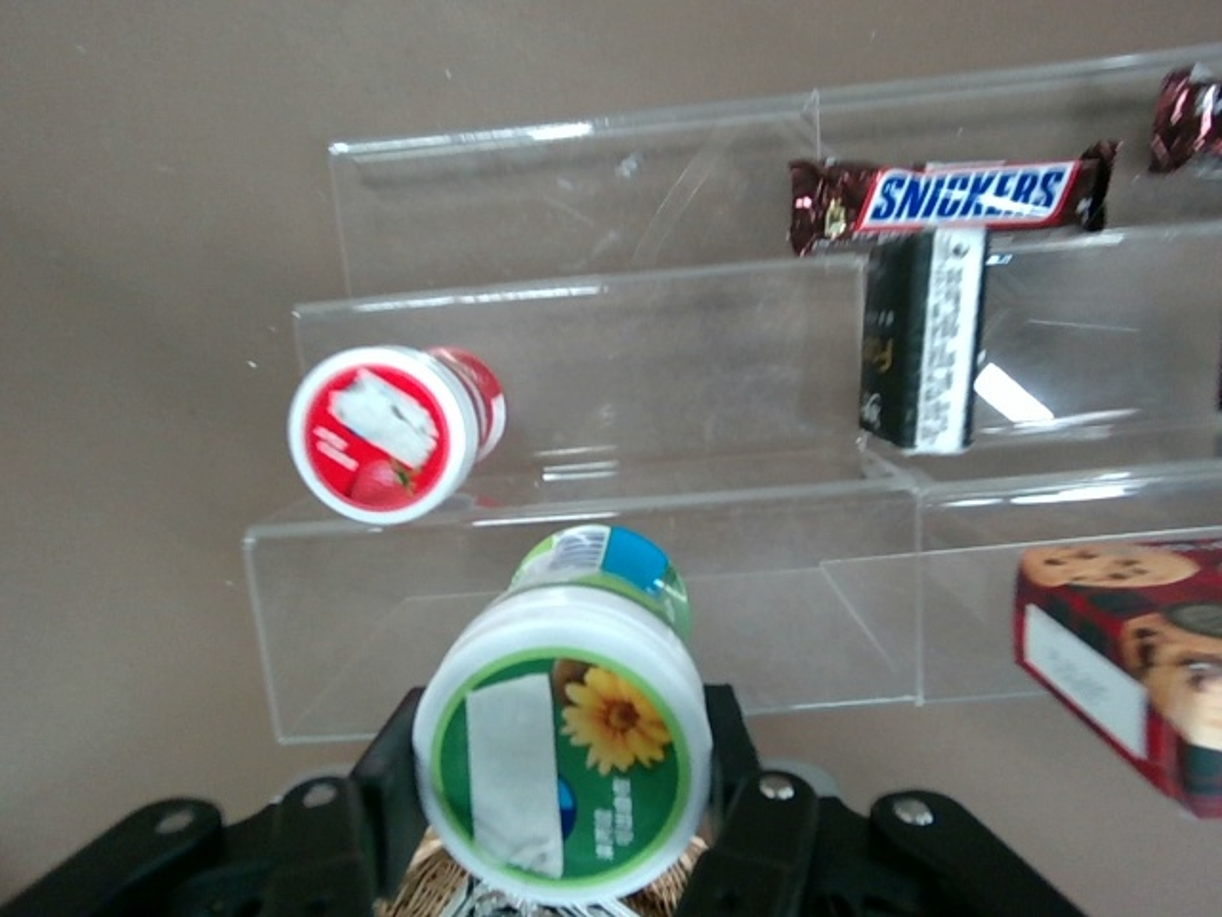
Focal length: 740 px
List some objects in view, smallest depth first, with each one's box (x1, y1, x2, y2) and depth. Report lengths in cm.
1. red cookie box: [1014, 539, 1222, 818], 18.8 cm
2. snickers bar: [790, 141, 1117, 254], 33.4 cm
3. clear acrylic display rack: [246, 48, 1222, 741], 38.2 cm

